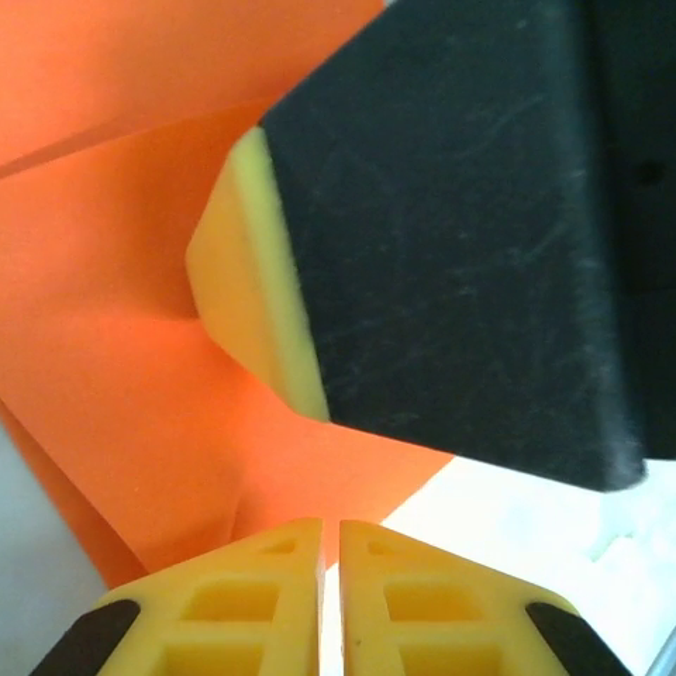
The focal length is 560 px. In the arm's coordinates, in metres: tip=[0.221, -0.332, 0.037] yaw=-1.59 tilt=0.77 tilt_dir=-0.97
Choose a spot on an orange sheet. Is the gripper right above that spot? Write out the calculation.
Orange sheet: at (42, 254)
Where the gripper would land: (264, 509)
Error right in the picture ≈ -0.040 m
Error up in the picture ≈ 0.048 m
Picture right, in the arm's axes = (cos(yaw), sin(yaw)) = (cos(-1.59), sin(-1.59)) = (-0.019, -1.000)
Picture up, in the arm's axes = (-sin(yaw), cos(yaw)) = (1.000, -0.019)
Move = error right · picture right + error up · picture up = -0.040 · (-0.019, -1.000) + 0.048 · (1.000, -0.019) = (0.049, 0.039) m
Goal = tip + move = (0.221, -0.332) + (0.049, 0.039) = (0.270, -0.293) m
Length of the move = √(0.049² + 0.039²) = 0.063 m
Lined up (within 0.02 m)? 0.063 ≥ 0.02, so no
